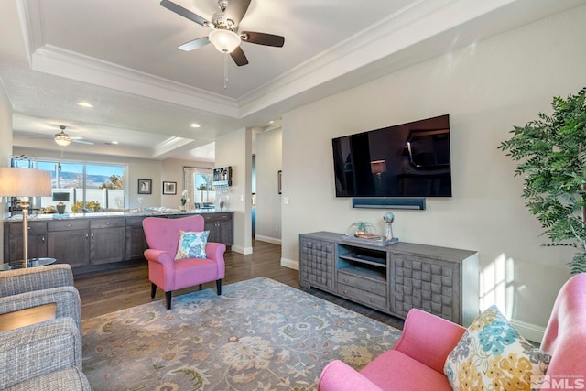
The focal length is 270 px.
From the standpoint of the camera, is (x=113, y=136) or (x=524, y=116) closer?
(x=524, y=116)

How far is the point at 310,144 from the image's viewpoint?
3971 mm

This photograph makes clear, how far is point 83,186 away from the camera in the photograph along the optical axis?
841cm

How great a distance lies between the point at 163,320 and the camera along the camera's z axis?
2525 mm

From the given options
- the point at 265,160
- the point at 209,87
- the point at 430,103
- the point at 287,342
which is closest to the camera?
the point at 287,342

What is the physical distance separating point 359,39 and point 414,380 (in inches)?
114

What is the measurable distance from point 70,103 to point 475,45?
5225 millimetres

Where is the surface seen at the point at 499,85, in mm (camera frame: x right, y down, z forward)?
(1804, -960, 2318)

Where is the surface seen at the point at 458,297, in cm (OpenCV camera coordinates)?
(133, 81, 213)

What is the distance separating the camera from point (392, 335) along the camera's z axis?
226 cm

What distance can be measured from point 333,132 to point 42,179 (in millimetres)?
3189

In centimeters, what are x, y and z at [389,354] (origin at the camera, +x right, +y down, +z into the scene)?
(48, 78, 130)

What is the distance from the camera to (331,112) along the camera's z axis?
3.67 m

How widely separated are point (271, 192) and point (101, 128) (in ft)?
13.7

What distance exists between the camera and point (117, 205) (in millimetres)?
8961

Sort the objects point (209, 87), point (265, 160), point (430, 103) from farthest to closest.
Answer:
point (265, 160), point (209, 87), point (430, 103)

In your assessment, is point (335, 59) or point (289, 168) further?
point (289, 168)

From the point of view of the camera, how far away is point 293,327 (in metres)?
2.40

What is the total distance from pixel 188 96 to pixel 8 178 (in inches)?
93.8

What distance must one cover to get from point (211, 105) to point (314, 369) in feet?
12.9

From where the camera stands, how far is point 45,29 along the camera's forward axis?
2.56 m

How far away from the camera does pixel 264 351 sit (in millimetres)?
2043
